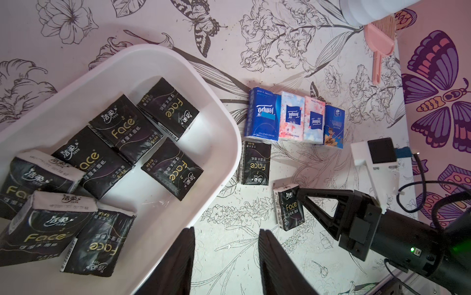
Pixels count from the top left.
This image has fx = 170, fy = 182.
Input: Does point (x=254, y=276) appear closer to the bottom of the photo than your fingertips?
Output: yes
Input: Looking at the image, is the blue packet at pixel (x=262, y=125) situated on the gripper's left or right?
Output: right
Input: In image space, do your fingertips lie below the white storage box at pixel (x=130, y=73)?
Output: yes
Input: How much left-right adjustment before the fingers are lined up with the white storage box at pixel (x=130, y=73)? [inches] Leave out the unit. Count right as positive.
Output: -4.2
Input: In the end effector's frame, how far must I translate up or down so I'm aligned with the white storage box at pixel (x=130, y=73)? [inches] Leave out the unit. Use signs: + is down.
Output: -2.8
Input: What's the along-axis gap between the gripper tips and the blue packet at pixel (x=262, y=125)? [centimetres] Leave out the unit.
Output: 17.4
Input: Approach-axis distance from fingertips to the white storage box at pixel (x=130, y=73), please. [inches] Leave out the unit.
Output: 5.2
